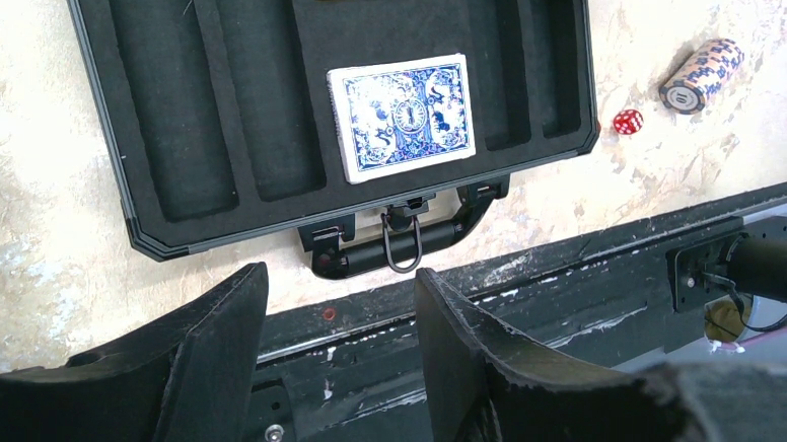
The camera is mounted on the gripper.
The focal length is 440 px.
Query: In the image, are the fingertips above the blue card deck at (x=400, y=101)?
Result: no
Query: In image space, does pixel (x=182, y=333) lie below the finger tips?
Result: yes
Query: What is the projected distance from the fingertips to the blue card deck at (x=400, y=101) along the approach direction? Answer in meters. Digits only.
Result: 0.142
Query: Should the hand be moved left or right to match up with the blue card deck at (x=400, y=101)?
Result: right
